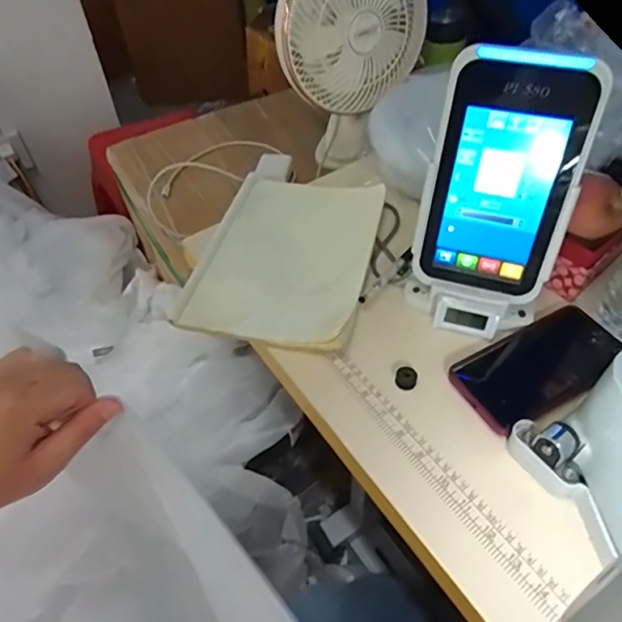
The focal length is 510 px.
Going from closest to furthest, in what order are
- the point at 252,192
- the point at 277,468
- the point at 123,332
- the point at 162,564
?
1. the point at 162,564
2. the point at 252,192
3. the point at 123,332
4. the point at 277,468

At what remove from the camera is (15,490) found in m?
0.327

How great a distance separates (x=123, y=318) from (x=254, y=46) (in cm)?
110.7

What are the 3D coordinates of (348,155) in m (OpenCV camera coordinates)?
(0.061, -0.253, 0.828)

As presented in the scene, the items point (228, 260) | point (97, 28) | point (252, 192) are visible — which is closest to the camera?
point (228, 260)

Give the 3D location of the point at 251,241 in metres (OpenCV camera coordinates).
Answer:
(-0.073, -0.085, 0.623)

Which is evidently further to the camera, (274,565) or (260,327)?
(274,565)

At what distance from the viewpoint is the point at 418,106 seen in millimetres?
591

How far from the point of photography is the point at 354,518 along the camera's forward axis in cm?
101.3

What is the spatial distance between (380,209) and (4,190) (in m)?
0.731

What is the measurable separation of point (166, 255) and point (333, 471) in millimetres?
630

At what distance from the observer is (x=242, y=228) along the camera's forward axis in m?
0.635

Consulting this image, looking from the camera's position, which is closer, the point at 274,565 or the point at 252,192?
the point at 252,192

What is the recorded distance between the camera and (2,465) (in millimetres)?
317

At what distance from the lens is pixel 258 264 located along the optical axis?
60.1 cm

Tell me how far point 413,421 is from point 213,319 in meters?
0.232

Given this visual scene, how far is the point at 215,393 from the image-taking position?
759 mm

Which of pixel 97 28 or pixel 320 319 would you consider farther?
pixel 97 28

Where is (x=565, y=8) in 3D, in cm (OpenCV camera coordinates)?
(31.0, -36.8, 61.5)

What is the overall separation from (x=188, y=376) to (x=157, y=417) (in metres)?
0.073

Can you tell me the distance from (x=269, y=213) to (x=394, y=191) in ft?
0.536

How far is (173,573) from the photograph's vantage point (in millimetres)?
459

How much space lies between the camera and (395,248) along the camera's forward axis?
61.6cm
